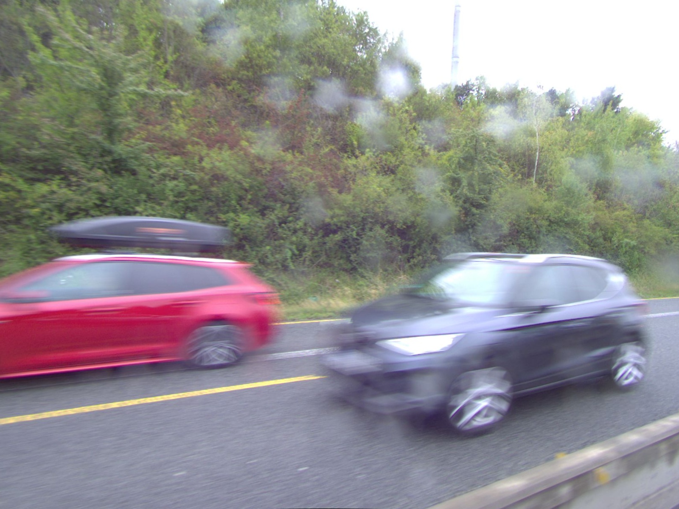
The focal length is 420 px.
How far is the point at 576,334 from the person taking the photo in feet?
14.4

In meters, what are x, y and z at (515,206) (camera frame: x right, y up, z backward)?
(8.23, 2.14, -19.75)

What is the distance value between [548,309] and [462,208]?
13.2 metres

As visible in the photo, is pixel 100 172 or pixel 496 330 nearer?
pixel 496 330

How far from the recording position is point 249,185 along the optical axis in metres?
12.9

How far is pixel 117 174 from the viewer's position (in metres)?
11.0

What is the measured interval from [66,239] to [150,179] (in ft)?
8.24

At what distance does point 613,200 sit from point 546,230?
11878 millimetres

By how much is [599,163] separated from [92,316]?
33.1 meters

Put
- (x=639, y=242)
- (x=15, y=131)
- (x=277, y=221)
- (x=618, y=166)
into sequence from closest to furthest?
(x=15, y=131), (x=277, y=221), (x=639, y=242), (x=618, y=166)

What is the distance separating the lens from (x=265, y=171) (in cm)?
1301

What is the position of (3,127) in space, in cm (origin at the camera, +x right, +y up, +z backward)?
(-834, 302, -1019)

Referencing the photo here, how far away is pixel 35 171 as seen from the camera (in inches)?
416

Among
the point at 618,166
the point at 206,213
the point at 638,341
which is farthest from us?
the point at 618,166

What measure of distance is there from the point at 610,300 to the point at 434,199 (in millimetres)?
10331

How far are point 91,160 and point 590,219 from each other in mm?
24850

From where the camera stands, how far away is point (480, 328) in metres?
4.82

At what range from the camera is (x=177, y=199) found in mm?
11892

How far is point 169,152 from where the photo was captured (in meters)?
13.4

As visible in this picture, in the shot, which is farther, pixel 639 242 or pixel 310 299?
pixel 639 242

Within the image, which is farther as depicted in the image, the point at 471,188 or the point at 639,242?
the point at 639,242

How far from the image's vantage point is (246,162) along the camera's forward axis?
13437 mm

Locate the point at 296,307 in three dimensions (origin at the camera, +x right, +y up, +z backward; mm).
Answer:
(-613, -727, -5905)
